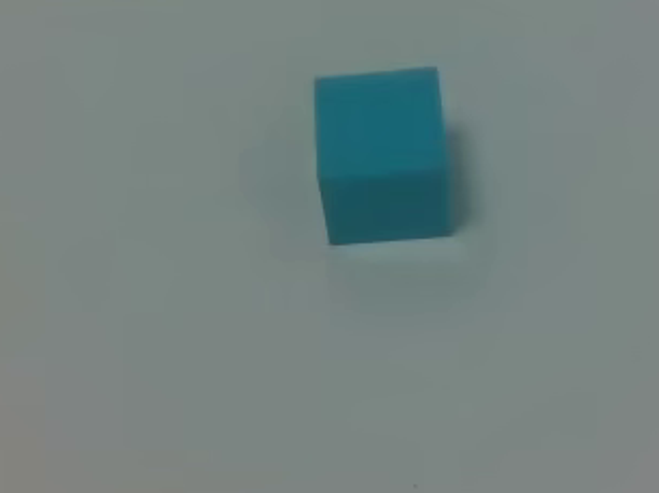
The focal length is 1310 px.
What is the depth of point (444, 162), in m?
0.405
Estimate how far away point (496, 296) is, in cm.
42.0
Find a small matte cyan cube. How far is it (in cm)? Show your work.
Position in the image: (384, 156)
Opposite edges: (377, 72), (392, 239)
Size in pixels = √((392 − 377)² + (239 − 72)²) = 168 px
Real size ≈ 5.5 cm
Distance = focal length × real size / size in pixels = 1310 × 5.5 / 168 = 42.9 cm
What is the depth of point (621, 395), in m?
0.395
